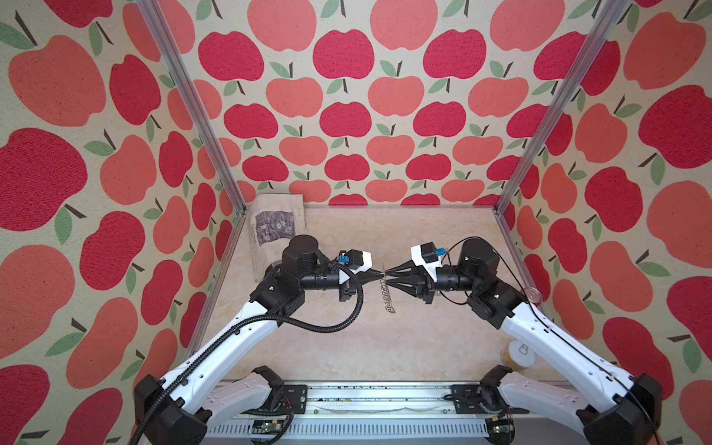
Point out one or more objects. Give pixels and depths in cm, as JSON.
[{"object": "front aluminium base rail", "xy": [314, 414], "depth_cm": 73.4}]
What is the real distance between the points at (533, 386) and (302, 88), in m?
1.030
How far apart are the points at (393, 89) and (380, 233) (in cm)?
54.1
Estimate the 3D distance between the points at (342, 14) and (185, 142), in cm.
63.0
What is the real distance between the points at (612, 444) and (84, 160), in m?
1.057
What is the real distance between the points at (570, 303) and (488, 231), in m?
0.406
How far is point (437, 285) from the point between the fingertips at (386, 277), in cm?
11.4
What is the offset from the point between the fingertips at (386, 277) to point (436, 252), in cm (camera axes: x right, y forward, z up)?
8.8, -9.1, 6.3
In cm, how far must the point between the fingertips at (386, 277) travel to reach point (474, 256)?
19.7
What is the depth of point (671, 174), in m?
0.586
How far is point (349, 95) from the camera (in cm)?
92.4
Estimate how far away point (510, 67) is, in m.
0.849
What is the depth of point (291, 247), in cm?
52.0
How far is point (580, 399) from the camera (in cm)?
48.8
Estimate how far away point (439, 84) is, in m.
0.897
